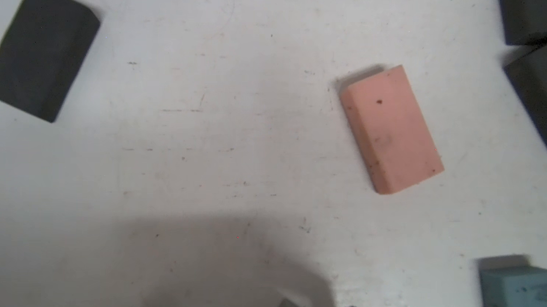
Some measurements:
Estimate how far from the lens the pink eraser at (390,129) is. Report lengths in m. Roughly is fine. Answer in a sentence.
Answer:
In camera coordinates, the pink eraser at (390,129) has a depth of 0.10m.
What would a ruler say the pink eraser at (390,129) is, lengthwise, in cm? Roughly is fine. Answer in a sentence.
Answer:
From one end to the other, the pink eraser at (390,129) is roughly 4cm.
